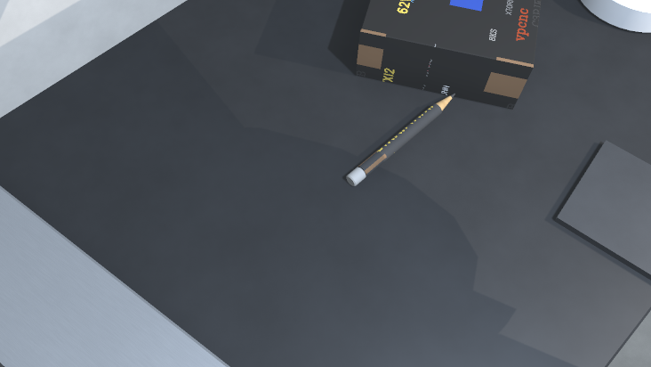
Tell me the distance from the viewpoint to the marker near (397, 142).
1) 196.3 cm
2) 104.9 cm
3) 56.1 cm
3)

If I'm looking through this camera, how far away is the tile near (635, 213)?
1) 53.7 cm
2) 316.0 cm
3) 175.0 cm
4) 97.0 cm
1)

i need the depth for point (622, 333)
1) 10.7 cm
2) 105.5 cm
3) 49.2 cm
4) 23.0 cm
3)

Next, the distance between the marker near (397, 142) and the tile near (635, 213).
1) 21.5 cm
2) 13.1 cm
1)

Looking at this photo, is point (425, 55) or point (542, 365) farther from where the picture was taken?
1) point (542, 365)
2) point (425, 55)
2)

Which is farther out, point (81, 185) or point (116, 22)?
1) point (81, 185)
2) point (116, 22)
2)

